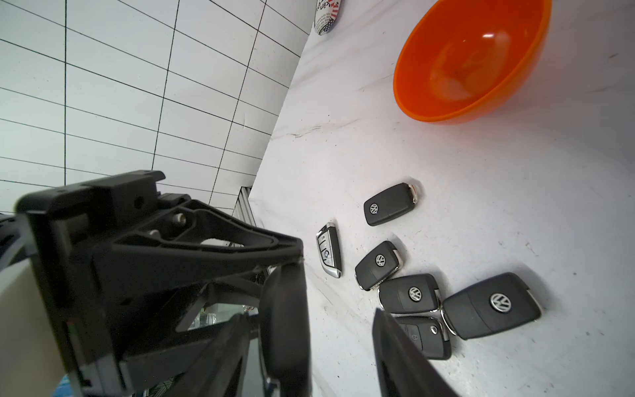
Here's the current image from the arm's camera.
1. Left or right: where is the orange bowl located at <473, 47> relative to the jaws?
right
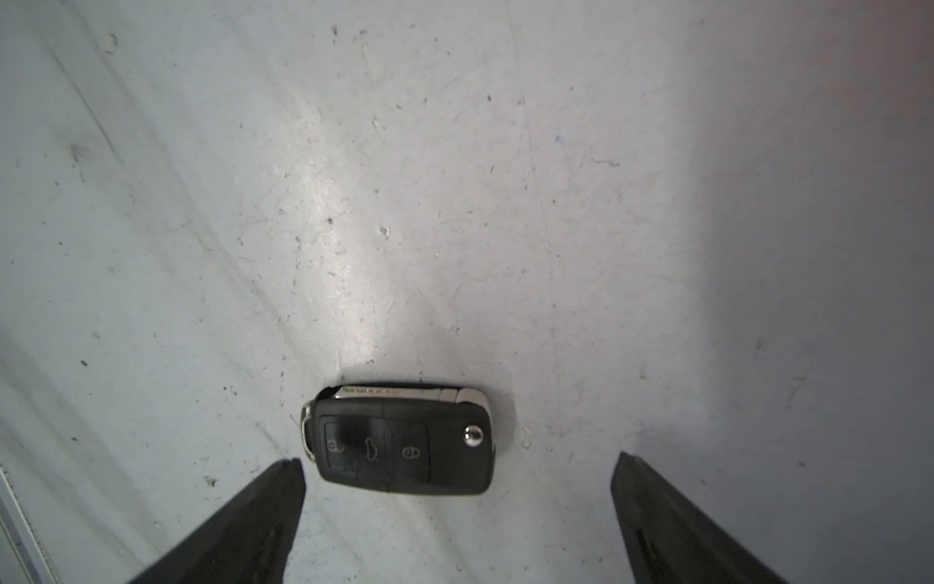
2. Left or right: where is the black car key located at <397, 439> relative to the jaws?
left
